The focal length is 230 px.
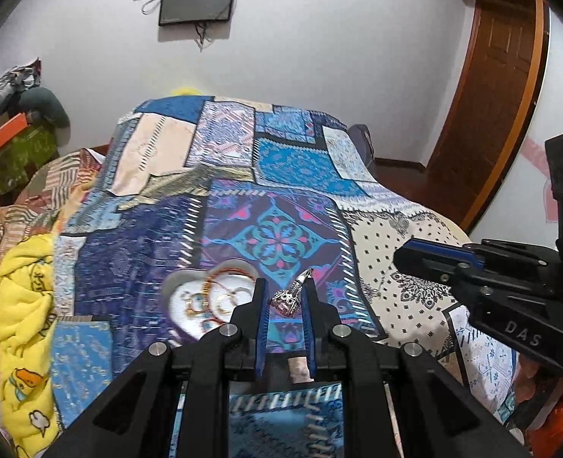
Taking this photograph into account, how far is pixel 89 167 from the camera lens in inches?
25.40

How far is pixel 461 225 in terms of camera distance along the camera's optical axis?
101.8 cm

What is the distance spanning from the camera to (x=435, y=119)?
161.5cm

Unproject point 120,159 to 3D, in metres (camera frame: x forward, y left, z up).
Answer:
(0.424, 0.369, 0.158)

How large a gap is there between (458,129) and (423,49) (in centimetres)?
73.3

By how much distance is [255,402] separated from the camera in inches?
5.96

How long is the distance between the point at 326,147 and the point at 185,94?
1000 mm

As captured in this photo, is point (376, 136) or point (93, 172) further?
point (376, 136)

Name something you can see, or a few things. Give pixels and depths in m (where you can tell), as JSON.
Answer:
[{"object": "ornate silver earring", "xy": [285, 299], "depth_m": 0.126}, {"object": "wooden door", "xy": [491, 95]}, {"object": "patchwork bedspread", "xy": [270, 244], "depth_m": 0.283}, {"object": "heart-shaped purple tin", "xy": [170, 286], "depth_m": 0.196}, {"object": "yellow blanket", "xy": [23, 305]}]

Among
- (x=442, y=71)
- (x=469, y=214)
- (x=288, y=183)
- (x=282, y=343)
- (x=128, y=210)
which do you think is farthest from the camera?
(x=442, y=71)

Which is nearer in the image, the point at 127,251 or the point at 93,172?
the point at 127,251

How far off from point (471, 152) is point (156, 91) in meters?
2.287

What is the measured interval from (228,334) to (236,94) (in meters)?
1.451

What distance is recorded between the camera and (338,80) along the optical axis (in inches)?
50.11

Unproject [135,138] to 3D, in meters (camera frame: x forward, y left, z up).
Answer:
(0.467, 0.364, 0.223)

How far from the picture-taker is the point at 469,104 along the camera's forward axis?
123.7 cm

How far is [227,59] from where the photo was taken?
1.046 metres

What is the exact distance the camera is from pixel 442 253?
10.9 centimetres
